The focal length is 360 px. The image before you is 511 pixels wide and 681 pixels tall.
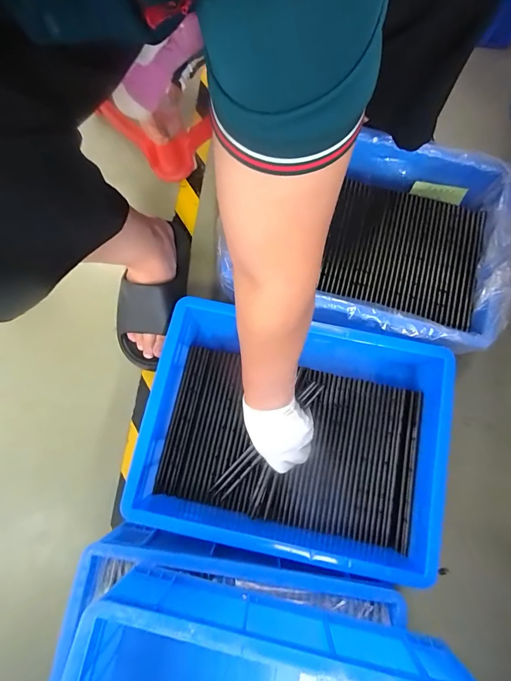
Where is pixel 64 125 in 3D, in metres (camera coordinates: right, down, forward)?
(-0.164, -0.185, 0.303)

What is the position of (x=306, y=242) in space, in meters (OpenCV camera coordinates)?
(0.038, -0.074, 0.260)

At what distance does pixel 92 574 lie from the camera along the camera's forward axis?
485mm

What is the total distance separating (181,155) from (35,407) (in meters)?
0.524

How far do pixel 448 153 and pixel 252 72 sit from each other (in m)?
0.516

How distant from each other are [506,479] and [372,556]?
0.264 m

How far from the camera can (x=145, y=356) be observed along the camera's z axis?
0.573 metres

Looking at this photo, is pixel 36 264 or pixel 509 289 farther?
pixel 509 289

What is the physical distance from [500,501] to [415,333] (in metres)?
0.325

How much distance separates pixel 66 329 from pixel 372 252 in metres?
0.594

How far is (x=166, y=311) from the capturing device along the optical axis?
21.69 inches

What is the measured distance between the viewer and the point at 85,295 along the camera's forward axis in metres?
0.740

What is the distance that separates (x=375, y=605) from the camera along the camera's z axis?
19.05 inches

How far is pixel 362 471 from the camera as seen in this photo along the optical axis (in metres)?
0.541

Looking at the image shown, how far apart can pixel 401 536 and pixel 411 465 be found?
0.316ft

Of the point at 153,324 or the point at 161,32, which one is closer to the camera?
the point at 161,32

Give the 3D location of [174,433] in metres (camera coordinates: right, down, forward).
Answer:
(-0.125, 0.143, 0.573)

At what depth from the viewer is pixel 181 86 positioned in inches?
19.43

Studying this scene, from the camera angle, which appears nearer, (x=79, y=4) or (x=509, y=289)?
(x=79, y=4)

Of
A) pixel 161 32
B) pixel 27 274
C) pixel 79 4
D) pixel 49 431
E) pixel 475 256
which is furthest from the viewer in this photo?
pixel 49 431

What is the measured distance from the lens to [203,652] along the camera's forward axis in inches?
18.06

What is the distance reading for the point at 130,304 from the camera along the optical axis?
549 millimetres

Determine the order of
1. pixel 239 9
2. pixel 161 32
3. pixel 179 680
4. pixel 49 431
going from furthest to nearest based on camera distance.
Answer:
pixel 49 431 → pixel 179 680 → pixel 161 32 → pixel 239 9
